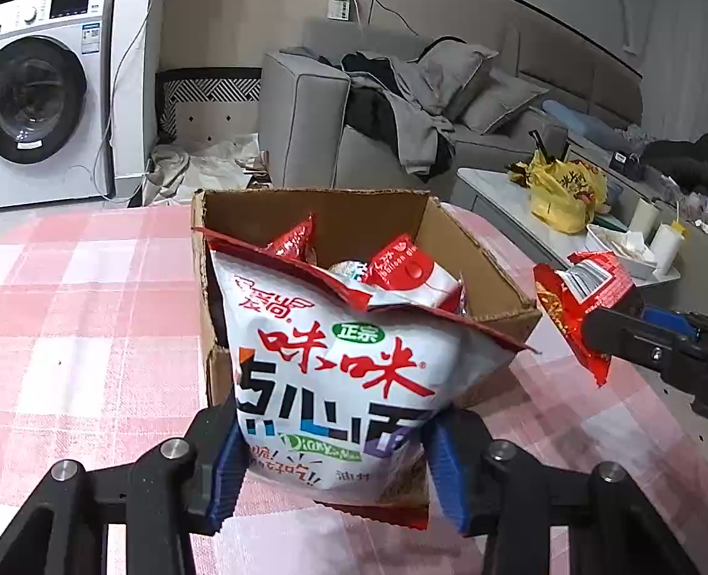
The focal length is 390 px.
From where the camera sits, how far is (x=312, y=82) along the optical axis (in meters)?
1.305

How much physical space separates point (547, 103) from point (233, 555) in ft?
10.051

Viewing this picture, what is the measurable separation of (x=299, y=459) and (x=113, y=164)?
6.051ft

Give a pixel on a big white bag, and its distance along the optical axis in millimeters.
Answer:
[344,378], 101 millimeters

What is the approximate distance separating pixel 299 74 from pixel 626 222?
142.2 centimetres

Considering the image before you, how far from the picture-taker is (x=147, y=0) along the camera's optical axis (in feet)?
3.519

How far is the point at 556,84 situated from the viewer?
252.5cm

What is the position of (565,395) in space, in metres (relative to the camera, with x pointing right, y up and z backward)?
(0.232, -0.120, -0.367)

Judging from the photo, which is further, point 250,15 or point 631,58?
point 631,58

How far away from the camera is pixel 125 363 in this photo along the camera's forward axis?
301mm

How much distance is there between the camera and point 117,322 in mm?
334

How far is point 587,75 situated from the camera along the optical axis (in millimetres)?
2590

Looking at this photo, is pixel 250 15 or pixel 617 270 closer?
pixel 617 270

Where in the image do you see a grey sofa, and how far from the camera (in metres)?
(325, 114), 1.415 metres

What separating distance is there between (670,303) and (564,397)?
3.756 ft

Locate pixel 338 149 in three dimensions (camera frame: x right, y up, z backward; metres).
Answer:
(-0.061, 0.573, -1.541)

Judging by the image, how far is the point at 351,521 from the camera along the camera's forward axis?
0.778 feet

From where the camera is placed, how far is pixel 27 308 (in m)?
0.311

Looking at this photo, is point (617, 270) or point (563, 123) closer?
point (617, 270)

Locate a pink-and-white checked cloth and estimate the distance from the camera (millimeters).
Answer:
(55, 334), 300 millimeters
